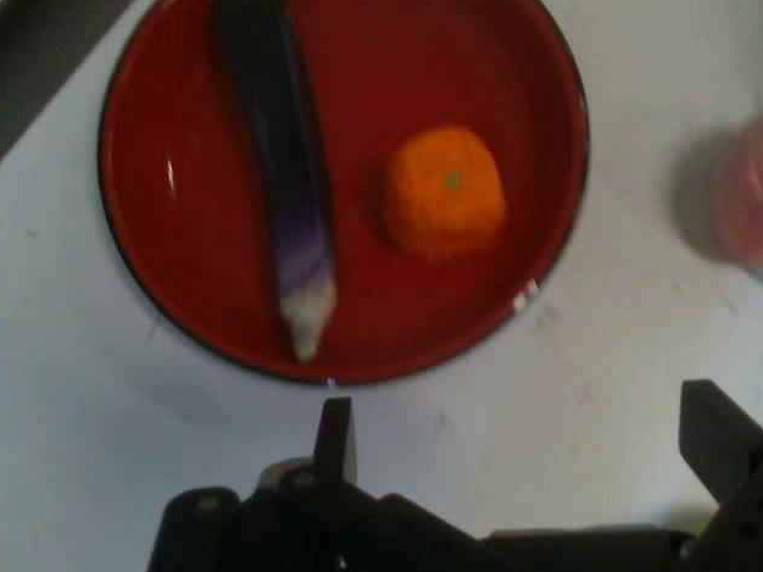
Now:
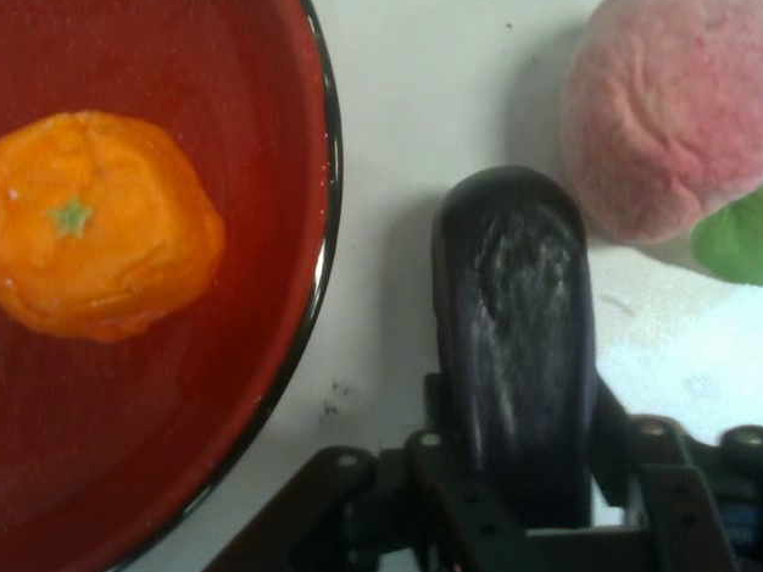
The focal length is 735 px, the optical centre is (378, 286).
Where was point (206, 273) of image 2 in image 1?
[497, 228]
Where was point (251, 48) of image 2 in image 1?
[540, 113]
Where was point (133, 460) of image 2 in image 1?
[432, 325]
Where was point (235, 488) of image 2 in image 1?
[483, 355]
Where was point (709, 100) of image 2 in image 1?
out of view
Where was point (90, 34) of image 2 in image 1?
[448, 92]
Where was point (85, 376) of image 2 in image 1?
[412, 275]
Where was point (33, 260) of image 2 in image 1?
[431, 197]
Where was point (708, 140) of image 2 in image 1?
out of view
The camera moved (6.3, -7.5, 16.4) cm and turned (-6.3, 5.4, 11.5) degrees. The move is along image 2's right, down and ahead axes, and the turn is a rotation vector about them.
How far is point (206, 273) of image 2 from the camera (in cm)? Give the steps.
Same point in image 1: (497, 228)
Lens distortion: small
Corrected for the turn = (497, 228) rotated by (6.3, -5.4, -11.5) degrees = (406, 131)
Parallax in x = 406 − 206 = 200 px
Pixels from centre = 406 − 378 = 28 px
Depth = (focal length × move right − pixels from centre × move ahead) / parallax = (735 × 6.3 − 28 × 16.4) / 200 = (4630.5 − 459.2) / 200 = 4171.3 / 200 = 20.9 cm
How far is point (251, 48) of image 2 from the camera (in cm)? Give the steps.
Same point in image 1: (540, 113)
Lens distortion: small
Corrected for the turn = (540, 113) rotated by (6.3, -5.4, -11.5) degrees = (427, 6)
Parallax in x = 427 − 251 = 176 px
Pixels from centre = 427 − 378 = 49 px
Depth = (focal length × move right − pixels from centre × move ahead) / parallax = (735 × 6.3 − 49 × 16.4) / 176 = (4630.5 − 803.6) / 176 = 3826.9 / 176 = 21.7 cm
